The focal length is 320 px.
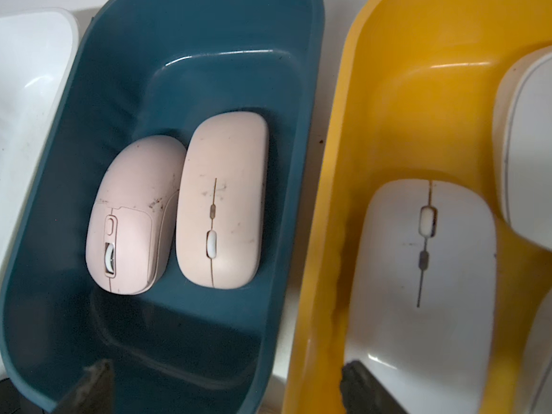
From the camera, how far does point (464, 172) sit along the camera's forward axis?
190mm

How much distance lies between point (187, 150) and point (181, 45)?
0.081 m

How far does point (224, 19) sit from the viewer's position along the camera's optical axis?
0.215 meters

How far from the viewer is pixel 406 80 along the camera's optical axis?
0.205 metres

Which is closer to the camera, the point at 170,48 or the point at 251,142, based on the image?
the point at 251,142

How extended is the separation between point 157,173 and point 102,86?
0.257ft

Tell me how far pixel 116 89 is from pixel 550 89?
25.5 cm

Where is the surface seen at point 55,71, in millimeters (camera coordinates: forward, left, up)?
(281, 218, 125)

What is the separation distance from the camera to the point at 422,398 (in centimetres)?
15.3

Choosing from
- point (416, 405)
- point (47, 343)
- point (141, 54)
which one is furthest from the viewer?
point (141, 54)

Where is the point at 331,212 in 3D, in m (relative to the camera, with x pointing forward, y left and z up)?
(0.140, -0.022, -0.002)

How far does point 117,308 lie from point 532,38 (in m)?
0.285

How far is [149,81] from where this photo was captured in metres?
0.251

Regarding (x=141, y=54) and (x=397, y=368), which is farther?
(x=141, y=54)

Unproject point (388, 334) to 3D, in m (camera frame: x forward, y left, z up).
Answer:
(0.157, -0.049, -0.054)

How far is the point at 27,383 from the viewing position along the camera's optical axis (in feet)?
0.485

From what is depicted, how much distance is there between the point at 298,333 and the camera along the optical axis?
128 mm

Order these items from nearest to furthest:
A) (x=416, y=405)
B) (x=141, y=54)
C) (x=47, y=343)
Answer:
(x=416, y=405) → (x=47, y=343) → (x=141, y=54)

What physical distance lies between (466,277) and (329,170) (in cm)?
7.7

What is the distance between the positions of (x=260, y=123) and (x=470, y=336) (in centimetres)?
14.7

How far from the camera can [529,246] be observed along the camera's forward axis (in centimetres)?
17.6

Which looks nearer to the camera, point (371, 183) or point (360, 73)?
point (360, 73)

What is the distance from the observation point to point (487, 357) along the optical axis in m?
0.152
